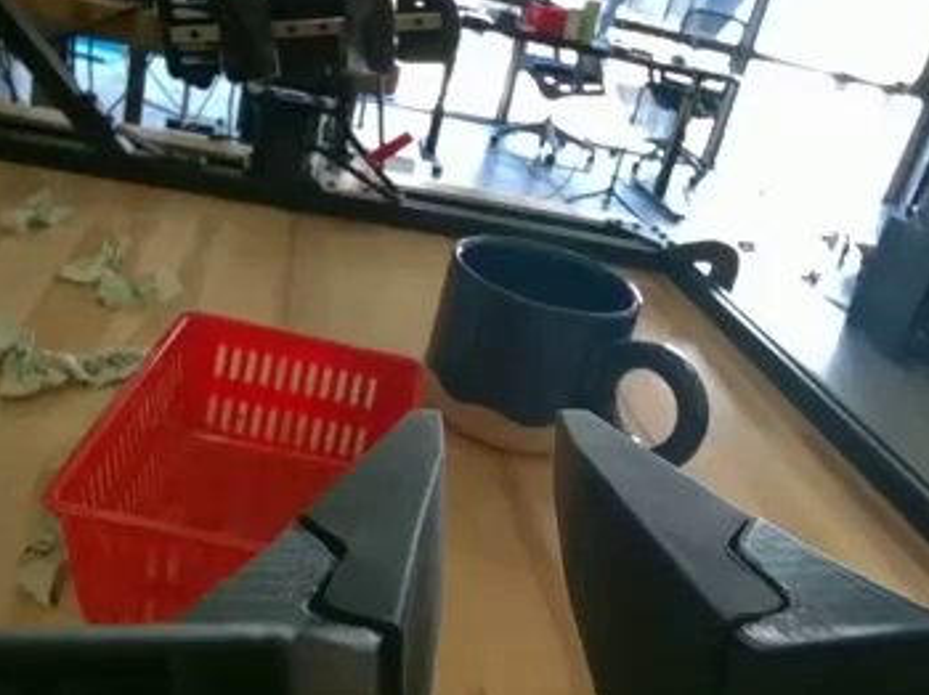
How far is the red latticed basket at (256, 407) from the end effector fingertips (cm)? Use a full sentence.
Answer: Measured at the fingertips, my distance to the red latticed basket is 30.4 cm.
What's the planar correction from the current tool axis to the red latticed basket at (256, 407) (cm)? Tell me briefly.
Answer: Move 9.4 cm to the left and 12.5 cm down.
